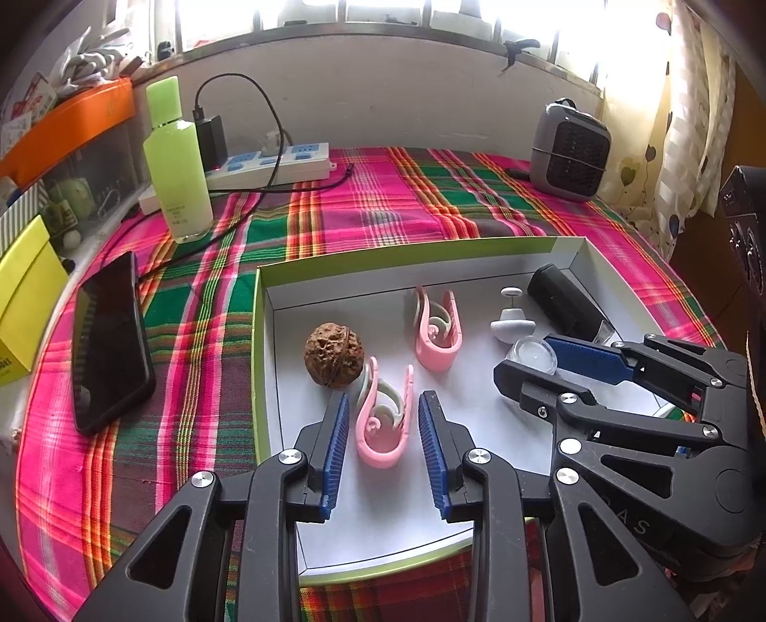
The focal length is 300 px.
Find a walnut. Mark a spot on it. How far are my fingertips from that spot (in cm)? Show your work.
Where the fingertips would meet: pixel (382, 402), depth ≈ 13.1 cm
Walnut: pixel (333, 353), depth ≈ 12.7 cm
Ahead = object depth − fingertip depth = 12.7 − 13.1 = -0.4 cm
Right of the fingertips ≈ -2.1 cm
Down from the fingertips ≈ -2.3 cm
Total distance = √(ahead² + right² + down²) = √((-0.4)² + (-2.1)² + (-2.3)²) = 3.1 cm
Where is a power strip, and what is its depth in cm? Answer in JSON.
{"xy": [304, 162], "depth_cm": 28.0}
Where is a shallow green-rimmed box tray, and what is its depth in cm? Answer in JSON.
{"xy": [384, 526], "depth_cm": 10.2}
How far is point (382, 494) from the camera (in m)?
0.111
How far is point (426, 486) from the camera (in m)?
0.113
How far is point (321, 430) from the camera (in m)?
0.090
